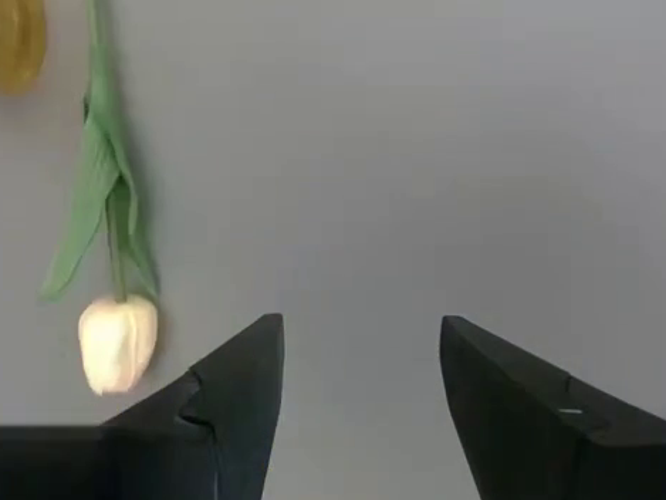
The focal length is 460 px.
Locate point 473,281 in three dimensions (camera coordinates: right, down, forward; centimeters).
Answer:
(4.9, 1.1, 16.1)

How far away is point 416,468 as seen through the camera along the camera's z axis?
185mm

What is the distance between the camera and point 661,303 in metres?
0.14

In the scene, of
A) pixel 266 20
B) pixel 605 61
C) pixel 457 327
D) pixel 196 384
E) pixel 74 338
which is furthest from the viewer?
pixel 74 338

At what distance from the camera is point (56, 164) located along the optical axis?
0.713 feet

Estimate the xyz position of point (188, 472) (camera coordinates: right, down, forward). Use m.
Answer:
(-0.015, 0.024, 0.048)

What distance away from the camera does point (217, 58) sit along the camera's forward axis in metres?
0.18

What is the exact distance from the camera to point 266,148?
0.583ft

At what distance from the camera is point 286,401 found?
0.20 metres

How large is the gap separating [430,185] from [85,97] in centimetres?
15.1

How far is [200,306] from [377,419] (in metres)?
0.09

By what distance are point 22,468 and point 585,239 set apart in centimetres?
15.4

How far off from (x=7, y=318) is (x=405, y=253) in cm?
23.5

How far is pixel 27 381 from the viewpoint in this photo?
0.26m

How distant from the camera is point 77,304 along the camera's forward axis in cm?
23.4

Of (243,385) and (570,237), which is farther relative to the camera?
(570,237)

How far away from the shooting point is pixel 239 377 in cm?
7.1

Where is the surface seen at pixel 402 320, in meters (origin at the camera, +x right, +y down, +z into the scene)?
(0.026, 0.027, 0.174)

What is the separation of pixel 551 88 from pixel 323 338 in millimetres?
120

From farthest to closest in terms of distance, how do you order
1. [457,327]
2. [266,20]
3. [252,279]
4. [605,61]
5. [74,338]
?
[74,338], [252,279], [266,20], [605,61], [457,327]

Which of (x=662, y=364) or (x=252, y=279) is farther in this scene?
(x=252, y=279)

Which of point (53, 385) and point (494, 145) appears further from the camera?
point (53, 385)

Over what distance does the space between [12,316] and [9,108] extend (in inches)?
4.55
